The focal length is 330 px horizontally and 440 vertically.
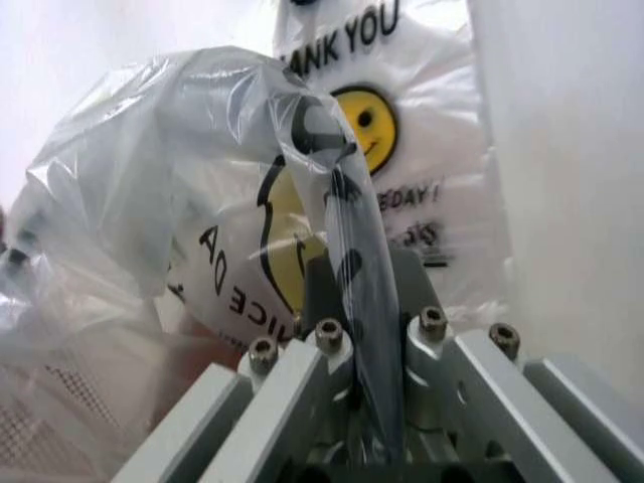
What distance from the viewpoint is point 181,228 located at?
14.8 cm

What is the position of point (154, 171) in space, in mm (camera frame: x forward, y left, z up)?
(140, 72, 23)

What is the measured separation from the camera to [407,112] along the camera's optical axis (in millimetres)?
373

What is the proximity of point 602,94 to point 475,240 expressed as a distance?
7.11 inches

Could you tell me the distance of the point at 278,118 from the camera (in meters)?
0.11

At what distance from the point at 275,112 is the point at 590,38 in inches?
16.12

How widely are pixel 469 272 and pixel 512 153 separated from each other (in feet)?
0.42

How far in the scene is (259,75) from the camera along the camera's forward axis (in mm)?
117

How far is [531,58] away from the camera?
0.36 metres

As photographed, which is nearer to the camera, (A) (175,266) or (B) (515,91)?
(A) (175,266)

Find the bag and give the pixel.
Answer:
(357, 272)

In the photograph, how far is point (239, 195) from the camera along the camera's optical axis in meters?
0.14

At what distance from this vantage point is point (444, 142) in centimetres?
39.1

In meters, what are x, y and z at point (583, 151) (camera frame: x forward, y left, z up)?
(0.387, -0.316, 0.082)

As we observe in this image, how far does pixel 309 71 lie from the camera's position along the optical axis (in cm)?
36.5

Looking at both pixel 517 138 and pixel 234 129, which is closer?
pixel 234 129

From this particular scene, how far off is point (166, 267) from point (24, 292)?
2.62 inches

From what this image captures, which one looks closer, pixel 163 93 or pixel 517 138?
pixel 163 93
